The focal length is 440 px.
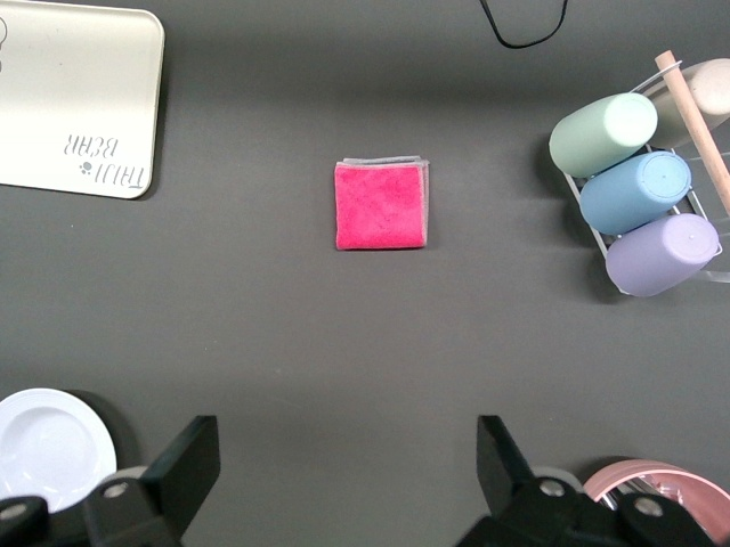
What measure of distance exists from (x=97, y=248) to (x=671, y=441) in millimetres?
847

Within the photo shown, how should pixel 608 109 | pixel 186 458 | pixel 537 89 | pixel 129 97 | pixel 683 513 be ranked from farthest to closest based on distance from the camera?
pixel 129 97
pixel 537 89
pixel 608 109
pixel 186 458
pixel 683 513

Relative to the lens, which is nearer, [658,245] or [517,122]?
[658,245]

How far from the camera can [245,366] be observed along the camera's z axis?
635 mm

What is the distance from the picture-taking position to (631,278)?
490mm

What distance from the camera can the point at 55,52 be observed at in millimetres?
644

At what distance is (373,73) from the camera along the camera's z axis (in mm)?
598

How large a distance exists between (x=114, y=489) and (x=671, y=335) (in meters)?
0.654

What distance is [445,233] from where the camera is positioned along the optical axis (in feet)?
1.958

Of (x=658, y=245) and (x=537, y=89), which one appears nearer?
(x=658, y=245)

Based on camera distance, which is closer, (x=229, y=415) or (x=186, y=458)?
(x=186, y=458)

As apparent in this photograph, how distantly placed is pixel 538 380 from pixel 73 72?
797 millimetres

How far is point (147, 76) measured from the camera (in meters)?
0.630

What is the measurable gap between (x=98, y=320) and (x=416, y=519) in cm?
54.8

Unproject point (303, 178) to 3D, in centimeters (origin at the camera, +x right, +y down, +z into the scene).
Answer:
(-9.0, -13.5, 61.4)

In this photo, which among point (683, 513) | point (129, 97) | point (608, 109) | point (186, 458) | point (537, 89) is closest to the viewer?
point (683, 513)

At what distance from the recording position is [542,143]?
579 millimetres

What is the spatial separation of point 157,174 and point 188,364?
279mm

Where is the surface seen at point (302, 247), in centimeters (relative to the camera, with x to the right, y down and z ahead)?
(-9.2, -3.8, 61.8)

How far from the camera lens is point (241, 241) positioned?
0.627 meters

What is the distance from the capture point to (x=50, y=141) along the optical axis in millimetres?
650

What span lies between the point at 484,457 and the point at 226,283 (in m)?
0.551

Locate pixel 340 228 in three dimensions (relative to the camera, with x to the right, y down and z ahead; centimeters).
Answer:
(-3.8, -6.3, 59.5)
